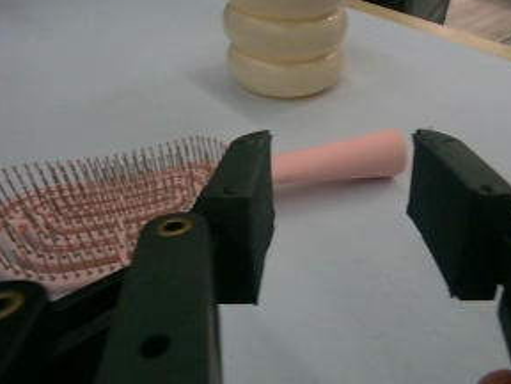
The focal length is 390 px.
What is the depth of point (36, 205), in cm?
21.6
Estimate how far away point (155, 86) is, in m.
0.330
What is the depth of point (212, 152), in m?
0.262
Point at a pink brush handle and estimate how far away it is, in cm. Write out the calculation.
Position in the image: (369, 157)
Endpoints: (337, 142), (339, 178)
Span in the image = √((339 − 337)² + (178 − 142)²) = 36 px
True span ≈ 2.1 cm
Depth = focal length × true span ÷ span in the image = 390 × 2.1 ÷ 36 = 22.8 cm
